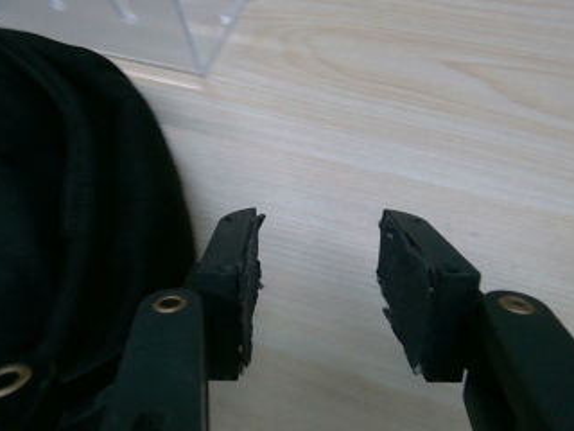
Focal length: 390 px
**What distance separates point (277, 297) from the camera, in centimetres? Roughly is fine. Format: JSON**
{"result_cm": 15}

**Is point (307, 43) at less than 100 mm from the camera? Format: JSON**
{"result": false}

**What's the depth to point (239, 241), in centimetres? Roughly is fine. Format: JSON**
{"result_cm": 9}

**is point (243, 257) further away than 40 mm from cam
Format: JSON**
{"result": true}

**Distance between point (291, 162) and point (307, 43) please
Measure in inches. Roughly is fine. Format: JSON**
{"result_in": 3}

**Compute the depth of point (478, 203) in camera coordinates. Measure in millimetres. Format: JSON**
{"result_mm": 158}

